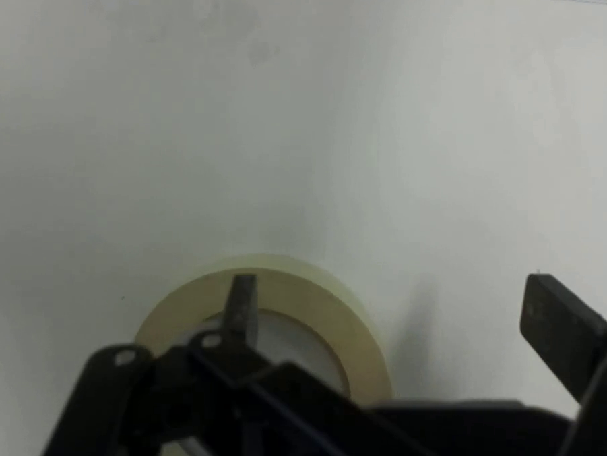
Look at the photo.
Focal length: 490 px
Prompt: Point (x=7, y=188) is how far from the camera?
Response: 232 mm

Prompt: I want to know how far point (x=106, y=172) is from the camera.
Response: 226 mm

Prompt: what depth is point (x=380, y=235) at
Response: 218 mm

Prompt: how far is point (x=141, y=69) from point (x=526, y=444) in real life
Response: 202 mm

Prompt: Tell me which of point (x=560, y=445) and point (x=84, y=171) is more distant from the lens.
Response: point (x=84, y=171)

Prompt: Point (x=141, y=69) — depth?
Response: 218 mm

